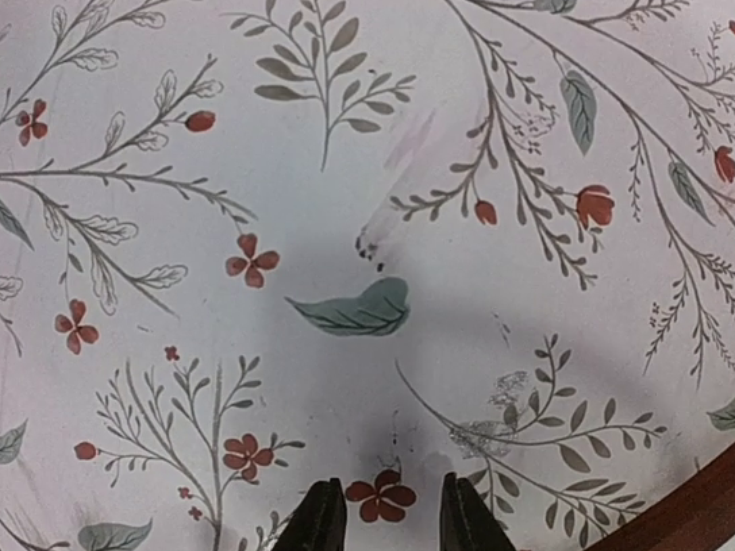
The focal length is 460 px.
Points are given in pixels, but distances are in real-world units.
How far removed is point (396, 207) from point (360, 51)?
0.041m

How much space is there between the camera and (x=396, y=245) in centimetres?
10.8

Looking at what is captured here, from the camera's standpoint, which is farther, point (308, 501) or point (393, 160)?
point (393, 160)

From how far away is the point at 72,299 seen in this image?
10.8cm

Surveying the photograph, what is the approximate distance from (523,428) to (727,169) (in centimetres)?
10.1

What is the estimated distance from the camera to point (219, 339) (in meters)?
0.108

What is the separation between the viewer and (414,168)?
108 mm

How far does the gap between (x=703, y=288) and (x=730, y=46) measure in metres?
0.085

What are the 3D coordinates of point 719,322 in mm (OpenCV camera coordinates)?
(105, 15, 109)

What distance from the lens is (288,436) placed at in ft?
0.357

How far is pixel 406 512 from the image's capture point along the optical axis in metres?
0.109

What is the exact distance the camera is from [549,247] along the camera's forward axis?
0.356 feet

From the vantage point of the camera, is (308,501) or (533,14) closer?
(308,501)

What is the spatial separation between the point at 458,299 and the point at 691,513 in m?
0.097

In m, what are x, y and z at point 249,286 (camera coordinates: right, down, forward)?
(-0.028, 0.003, 0.108)

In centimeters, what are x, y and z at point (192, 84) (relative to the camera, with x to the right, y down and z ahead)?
(-4.6, -4.9, 10.7)

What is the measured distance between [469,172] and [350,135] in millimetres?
30

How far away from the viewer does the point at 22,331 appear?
108mm

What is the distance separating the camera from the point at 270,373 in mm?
108
